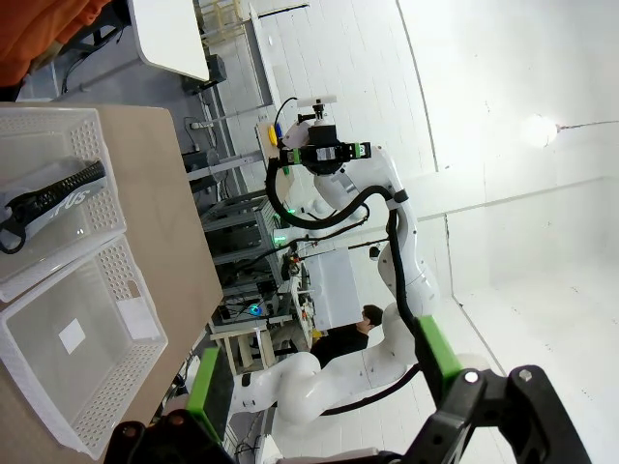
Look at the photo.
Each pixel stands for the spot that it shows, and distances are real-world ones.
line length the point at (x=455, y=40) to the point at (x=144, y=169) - 12.4 ft
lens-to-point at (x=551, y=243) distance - 12.6 ft
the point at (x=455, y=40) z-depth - 10.6 ft
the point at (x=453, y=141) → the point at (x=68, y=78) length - 12.0 ft
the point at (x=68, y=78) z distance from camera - 4.6 ft
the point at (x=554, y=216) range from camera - 12.3 ft
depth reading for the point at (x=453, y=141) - 11.9 ft
